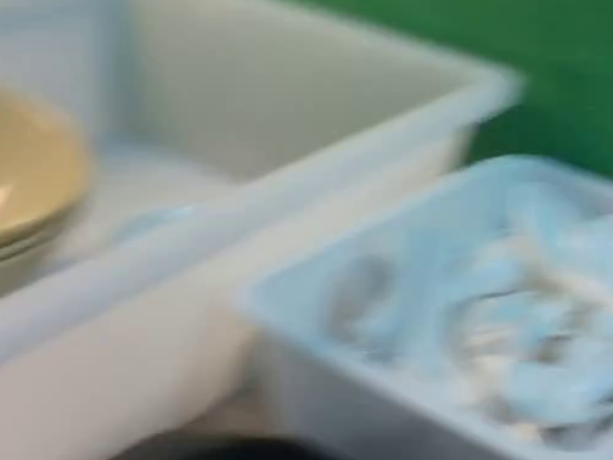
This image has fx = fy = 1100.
[request] How far away from the viewer does point column 214, row 46 sit? I need it in millimeters. Return JSON.
[reply] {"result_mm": 876}
[request] What distance separates point column 44, row 11 from the camera? I need it in millimeters. Return JSON.
[reply] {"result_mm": 865}
[request] Point column 169, row 304 is how far from the camera? I need it in millimeters. Return JSON.
[reply] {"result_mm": 517}
[request] Work out how far point column 557, row 448 is from the camera's viewpoint. I need it in millimeters. Return JSON.
[reply] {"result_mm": 476}
[request] Could you estimate how far point column 599, row 259 is from the camera? I need it in millimeters. Return JSON.
[reply] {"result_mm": 618}
